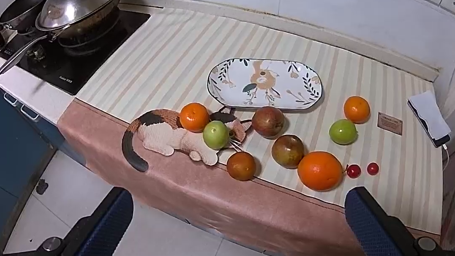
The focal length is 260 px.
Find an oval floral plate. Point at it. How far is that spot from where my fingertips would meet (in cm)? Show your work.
Where the fingertips would meet: pixel (237, 180), depth ≈ 13.1 cm
Oval floral plate: pixel (239, 82), depth ≈ 64.8 cm
Ahead = object depth − fingertip depth = 64.8 − 13.1 = 51.7 cm
Right of the fingertips ≈ 0.4 cm
Down from the fingertips ≈ -11.0 cm
Total distance = √(ahead² + right² + down²) = √(51.7² + 0.4² + (-11.0)²) = 52.9 cm
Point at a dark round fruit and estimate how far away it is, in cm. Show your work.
Pixel: (288, 147)
Opposite edges: (279, 164), (297, 136)
Size in the image = √((297 − 279)² + (164 − 136)²) = 33 px
Real size ≈ 6.4 cm
Depth = focal length × real size / size in the image = 260 × 6.4 / 33 = 50.4 cm
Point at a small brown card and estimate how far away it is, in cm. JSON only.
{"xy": [391, 124], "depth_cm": 57.7}
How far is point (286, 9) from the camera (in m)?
0.737
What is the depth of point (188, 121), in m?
0.541
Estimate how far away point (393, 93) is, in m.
0.639
